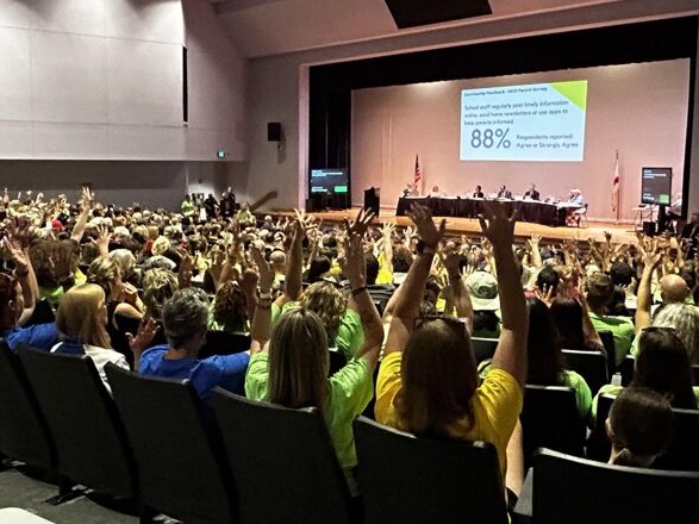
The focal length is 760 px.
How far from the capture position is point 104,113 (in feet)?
60.6

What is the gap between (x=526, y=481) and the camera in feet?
7.73

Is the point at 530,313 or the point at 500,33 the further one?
the point at 500,33

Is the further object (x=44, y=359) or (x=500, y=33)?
(x=500, y=33)

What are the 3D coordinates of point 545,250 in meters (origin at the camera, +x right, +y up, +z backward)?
(2.19, 0.13, -8.52)

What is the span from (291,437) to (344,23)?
16.3 metres

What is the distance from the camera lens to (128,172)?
19.5 m

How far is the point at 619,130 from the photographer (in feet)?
58.2

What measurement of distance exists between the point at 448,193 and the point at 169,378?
61.1 ft

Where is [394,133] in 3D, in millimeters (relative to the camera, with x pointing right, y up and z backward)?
(1302, 3687, -21958)

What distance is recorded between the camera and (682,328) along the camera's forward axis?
3.45 meters

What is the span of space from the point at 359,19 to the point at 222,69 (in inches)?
194

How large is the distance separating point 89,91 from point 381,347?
17148 millimetres

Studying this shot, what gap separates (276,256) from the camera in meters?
5.62

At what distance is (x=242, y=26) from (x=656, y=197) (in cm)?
1122

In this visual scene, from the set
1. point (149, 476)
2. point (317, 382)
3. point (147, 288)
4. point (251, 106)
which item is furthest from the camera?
point (251, 106)

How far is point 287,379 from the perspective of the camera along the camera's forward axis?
7.69ft

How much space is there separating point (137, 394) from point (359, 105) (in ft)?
67.9

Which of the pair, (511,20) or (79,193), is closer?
(511,20)

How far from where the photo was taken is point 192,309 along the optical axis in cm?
283

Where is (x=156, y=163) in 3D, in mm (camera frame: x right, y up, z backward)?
(-5052, 2572, -19868)

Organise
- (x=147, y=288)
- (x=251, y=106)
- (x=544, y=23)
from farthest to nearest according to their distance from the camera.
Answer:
(x=251, y=106), (x=544, y=23), (x=147, y=288)

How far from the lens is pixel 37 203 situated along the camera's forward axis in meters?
11.8
